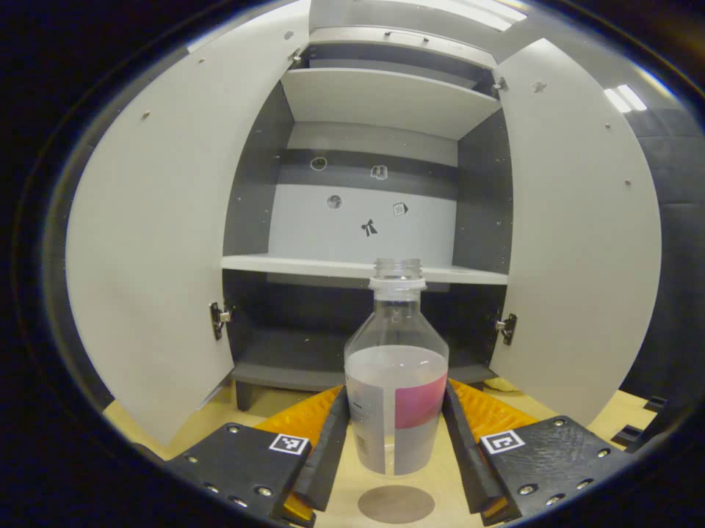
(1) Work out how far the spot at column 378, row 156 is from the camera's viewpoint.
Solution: Around 0.59 metres.
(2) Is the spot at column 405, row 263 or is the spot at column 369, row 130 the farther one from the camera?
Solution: It's the spot at column 369, row 130.
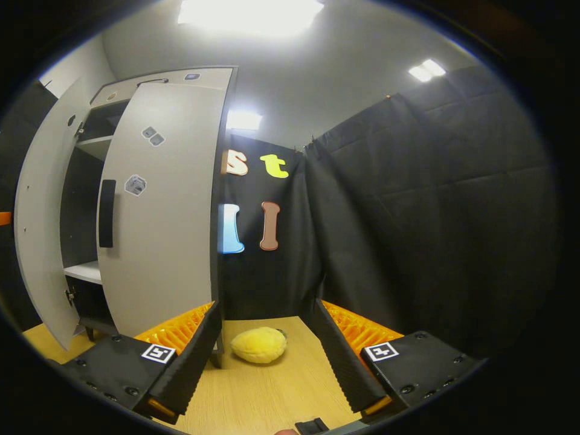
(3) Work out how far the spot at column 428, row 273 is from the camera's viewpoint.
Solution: Around 0.61 metres.
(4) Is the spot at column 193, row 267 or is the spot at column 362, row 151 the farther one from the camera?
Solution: It's the spot at column 362, row 151.
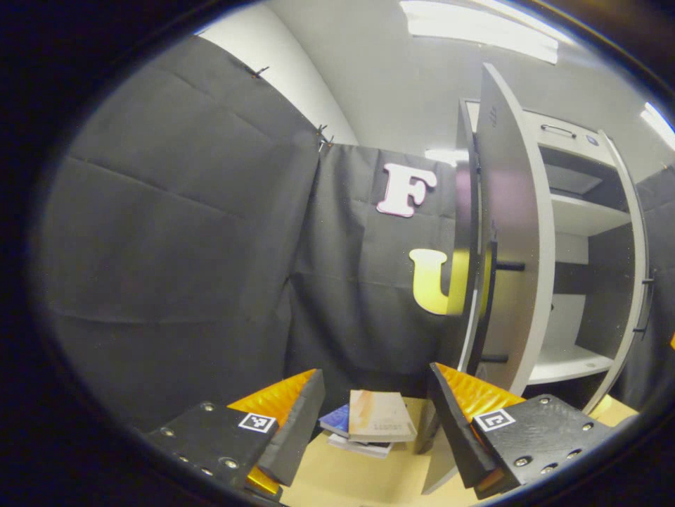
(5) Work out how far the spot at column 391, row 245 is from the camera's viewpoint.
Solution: Around 0.83 metres.
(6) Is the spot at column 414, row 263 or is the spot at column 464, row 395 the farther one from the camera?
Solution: It's the spot at column 414, row 263.
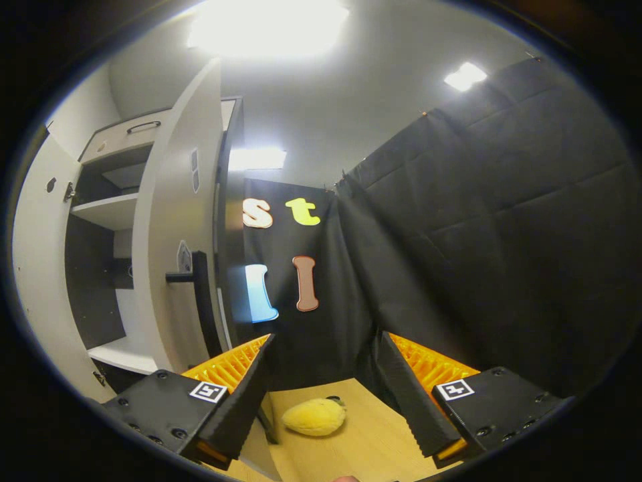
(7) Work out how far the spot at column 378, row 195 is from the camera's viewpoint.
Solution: Around 1.06 metres.
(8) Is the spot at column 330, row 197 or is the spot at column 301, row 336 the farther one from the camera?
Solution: It's the spot at column 330, row 197.
